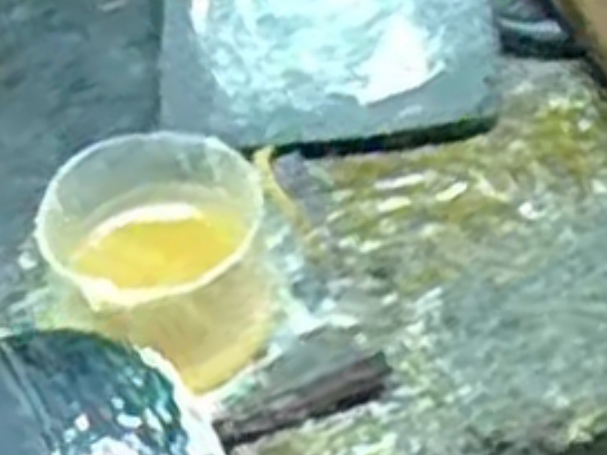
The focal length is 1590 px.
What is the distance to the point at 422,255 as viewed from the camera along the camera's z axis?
521 mm

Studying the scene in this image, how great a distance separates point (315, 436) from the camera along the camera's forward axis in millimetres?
482

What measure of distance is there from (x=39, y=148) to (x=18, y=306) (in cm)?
6.8

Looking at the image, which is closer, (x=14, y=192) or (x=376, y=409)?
(x=376, y=409)

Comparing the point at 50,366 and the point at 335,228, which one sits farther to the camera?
the point at 335,228

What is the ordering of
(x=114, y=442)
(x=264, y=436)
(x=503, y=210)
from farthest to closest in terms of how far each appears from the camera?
(x=503, y=210), (x=264, y=436), (x=114, y=442)

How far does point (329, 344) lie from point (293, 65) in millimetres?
112

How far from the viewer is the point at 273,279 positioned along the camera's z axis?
0.51 metres

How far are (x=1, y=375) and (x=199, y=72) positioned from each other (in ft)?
1.22

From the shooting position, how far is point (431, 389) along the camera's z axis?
0.49 metres

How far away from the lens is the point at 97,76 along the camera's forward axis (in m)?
0.57

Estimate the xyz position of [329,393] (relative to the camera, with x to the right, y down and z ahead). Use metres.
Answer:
(0.008, 0.050, 0.481)

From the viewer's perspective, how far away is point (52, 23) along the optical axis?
59.9 centimetres

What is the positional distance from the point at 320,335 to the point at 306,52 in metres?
0.11

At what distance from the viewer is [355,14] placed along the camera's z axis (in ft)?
1.83

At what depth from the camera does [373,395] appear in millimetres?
489

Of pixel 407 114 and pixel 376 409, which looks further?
pixel 407 114

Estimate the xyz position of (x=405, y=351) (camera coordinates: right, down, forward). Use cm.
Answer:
(3.2, 3.9, 49.7)

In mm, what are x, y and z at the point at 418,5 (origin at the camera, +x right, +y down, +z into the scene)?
(40, -78, 553)

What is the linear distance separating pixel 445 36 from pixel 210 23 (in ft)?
0.27

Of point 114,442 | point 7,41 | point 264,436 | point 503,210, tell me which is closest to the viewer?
point 114,442

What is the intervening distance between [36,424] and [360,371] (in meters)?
0.30

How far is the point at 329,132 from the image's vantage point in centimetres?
54.8
